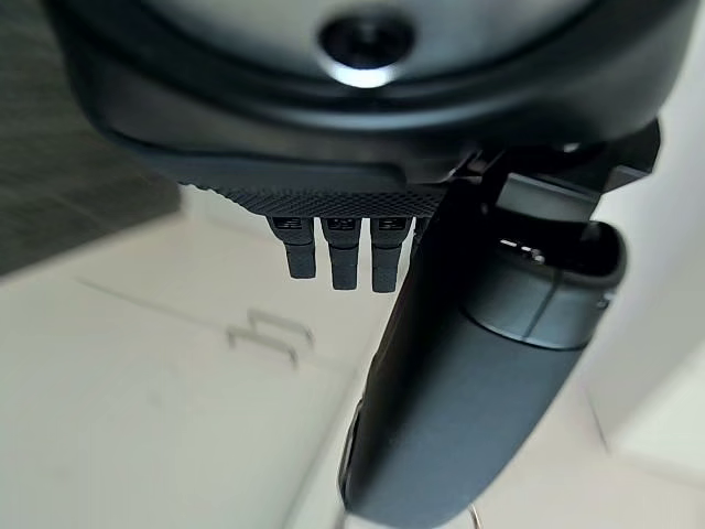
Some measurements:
**Question:** Does point 353,467 lie farther from the camera than point 202,45?
**Answer:** yes

**Question:** Does point 282,478 lie farther from the camera than point 483,435?
**Answer:** yes

**Question:** Does point 340,177 lie farther from the camera than point 342,482?
**Answer:** no

**Question:** Please tell me the depth of point 351,114 as seen from the camera. Report lengths in inches.
**Answer:** 1.8 in

